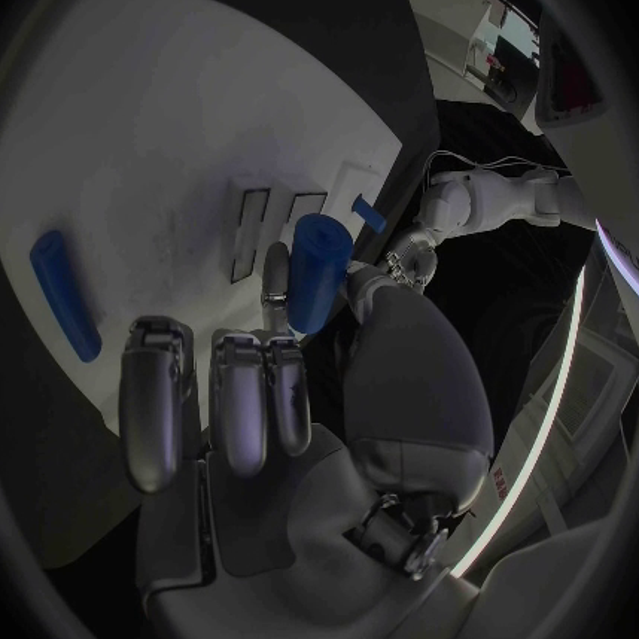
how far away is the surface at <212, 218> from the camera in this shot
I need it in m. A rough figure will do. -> 0.09m
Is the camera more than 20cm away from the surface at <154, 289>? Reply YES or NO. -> NO
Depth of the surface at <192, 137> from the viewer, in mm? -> 57mm
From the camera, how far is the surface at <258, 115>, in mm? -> 74mm
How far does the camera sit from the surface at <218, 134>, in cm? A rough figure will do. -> 7cm
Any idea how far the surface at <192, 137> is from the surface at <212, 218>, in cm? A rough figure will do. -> 4cm
